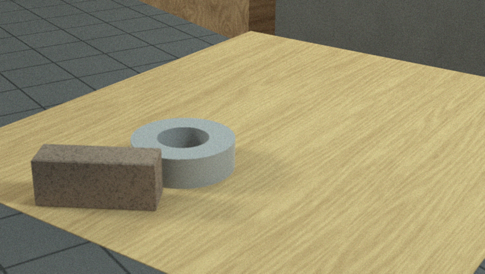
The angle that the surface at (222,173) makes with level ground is 90 deg.
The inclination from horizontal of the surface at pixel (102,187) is 90 deg.
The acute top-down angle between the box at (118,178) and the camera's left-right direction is 4 deg.
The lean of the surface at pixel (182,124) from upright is 88 deg.
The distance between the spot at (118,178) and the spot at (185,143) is 3.2 inches.
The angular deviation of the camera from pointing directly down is 67 deg.
